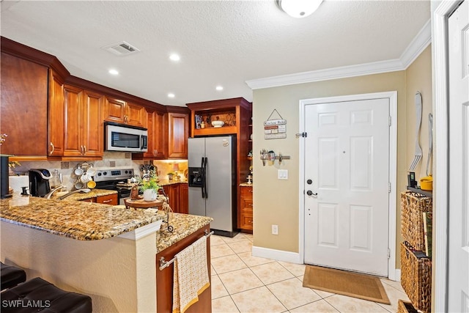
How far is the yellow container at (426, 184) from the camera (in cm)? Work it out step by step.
Opposite edges: (427, 175), (427, 191)
Real span ≈ 9.5 cm
Span in the image = 191 − 175 = 16 px
Focal length ≈ 220 px
Distance from the camera = focal length × real span ÷ span in the image = 220 × 9.5 ÷ 16 = 130.6 cm
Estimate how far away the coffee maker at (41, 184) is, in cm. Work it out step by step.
Opposite edges: (39, 168), (39, 197)
Real span ≈ 31.8 cm
Span in the image = 197 − 168 = 29 px
Distance from the camera = focal length × real span ÷ span in the image = 220 × 31.8 ÷ 29 = 241.2 cm
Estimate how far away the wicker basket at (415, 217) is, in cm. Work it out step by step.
Opposite edges: (417, 193), (417, 250)
Real span ≈ 35.2 cm
Span in the image = 250 − 193 = 57 px
Distance from the camera = focal length × real span ÷ span in the image = 220 × 35.2 ÷ 57 = 135.9 cm
